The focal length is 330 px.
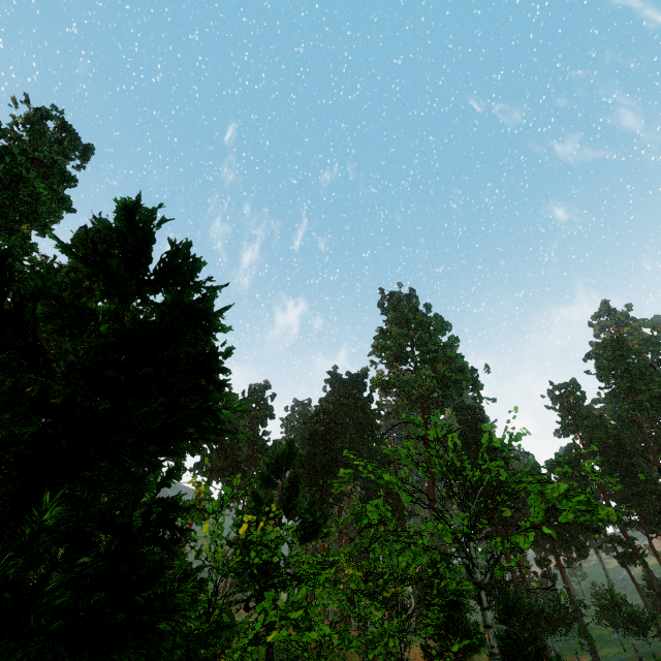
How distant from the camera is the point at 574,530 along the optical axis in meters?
52.3

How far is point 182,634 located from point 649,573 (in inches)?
2606

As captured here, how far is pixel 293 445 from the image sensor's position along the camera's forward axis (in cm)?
2309

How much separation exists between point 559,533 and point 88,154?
82902 millimetres

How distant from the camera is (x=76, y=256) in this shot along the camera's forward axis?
14.2ft

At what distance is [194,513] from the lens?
2.06m

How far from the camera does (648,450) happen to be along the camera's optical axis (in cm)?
5816

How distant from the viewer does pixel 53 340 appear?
25.5 meters

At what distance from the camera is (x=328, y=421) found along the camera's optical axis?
4834cm

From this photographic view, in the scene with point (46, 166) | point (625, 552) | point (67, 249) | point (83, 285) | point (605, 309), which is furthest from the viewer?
point (605, 309)

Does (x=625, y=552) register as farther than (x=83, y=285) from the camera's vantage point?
Yes

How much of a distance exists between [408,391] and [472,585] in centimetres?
3915

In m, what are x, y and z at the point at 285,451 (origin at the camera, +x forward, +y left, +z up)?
(22.28, 3.03, -8.18)

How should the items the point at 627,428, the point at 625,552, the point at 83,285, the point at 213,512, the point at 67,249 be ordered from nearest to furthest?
1. the point at 67,249
2. the point at 213,512
3. the point at 83,285
4. the point at 625,552
5. the point at 627,428

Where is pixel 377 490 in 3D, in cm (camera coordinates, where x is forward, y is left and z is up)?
(5509, -783, -2660)

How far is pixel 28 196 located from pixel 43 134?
13663 mm

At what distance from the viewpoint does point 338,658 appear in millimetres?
26844

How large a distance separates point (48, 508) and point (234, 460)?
4411 centimetres

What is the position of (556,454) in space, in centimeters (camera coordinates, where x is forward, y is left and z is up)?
(5503, -3758, -2072)

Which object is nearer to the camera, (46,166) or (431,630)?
(431,630)

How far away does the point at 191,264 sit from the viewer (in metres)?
5.13

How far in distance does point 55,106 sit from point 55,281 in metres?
46.6

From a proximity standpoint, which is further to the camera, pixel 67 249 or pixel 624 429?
pixel 624 429
